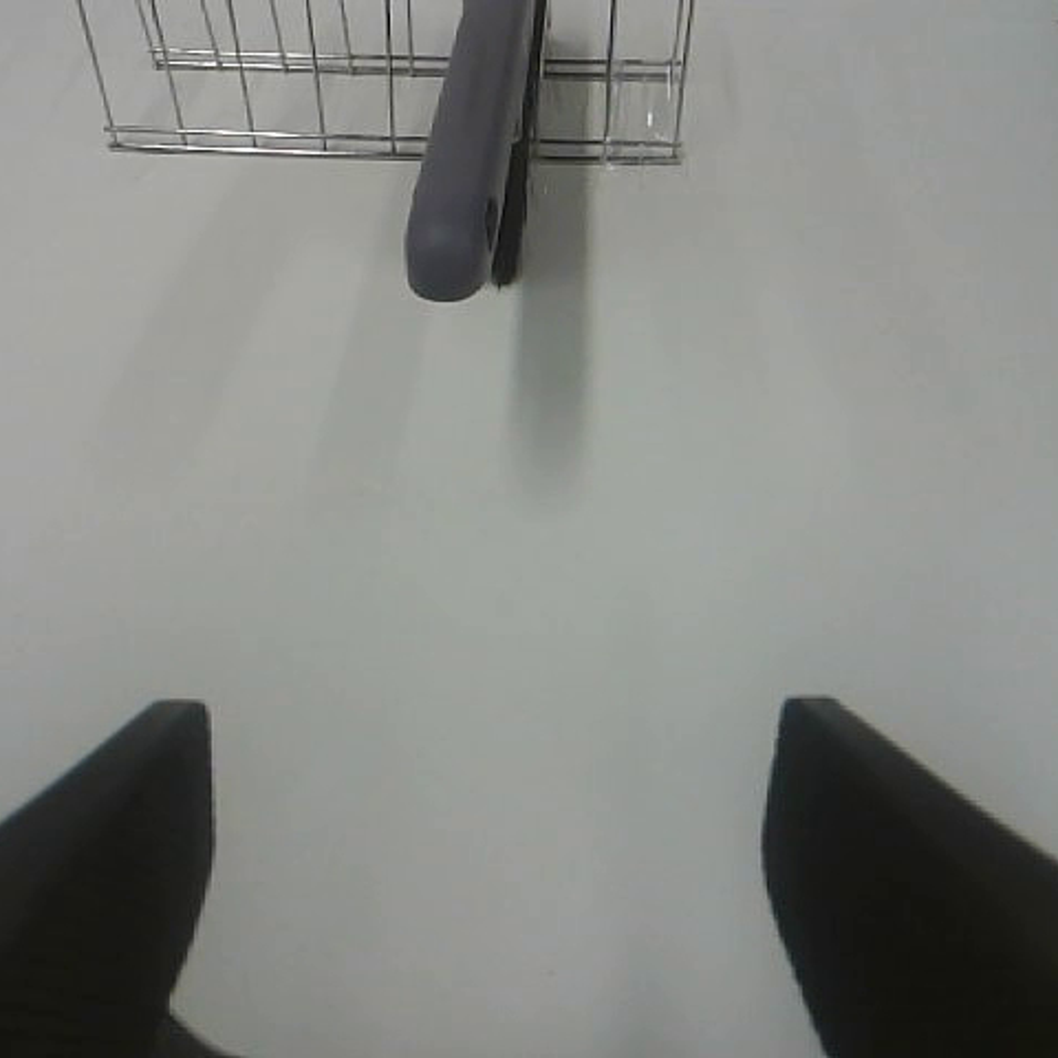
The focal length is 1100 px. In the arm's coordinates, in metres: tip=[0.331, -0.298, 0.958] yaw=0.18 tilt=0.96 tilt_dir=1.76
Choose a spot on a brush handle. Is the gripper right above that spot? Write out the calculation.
Brush handle: pixel (468, 168)
Where the gripper would land: below the picture
Gap right in the picture ≈ -0.002 m
Gap up in the picture ≈ 0.247 m
Picture right, in the arm's axes = (cos(yaw), sin(yaw)) = (cos(0.18), sin(0.18)) = (0.984, 0.179)
Picture up, in the arm's axes = (-sin(yaw), cos(yaw)) = (-0.179, 0.984)
Move = gap right × picture right + gap up × picture up = -0.002 × (0.984, 0.179) + 0.247 × (-0.179, 0.984) = (-0.046, 0.243) m
New position = tip + move = (0.331, -0.298) + (-0.046, 0.243) = (0.285, -0.055) m
Length of the move = √((-0.046)² + 0.243²) = 0.247 m
Lined up (within 0.02 m)? 0.247 ≥ 0.02, so no
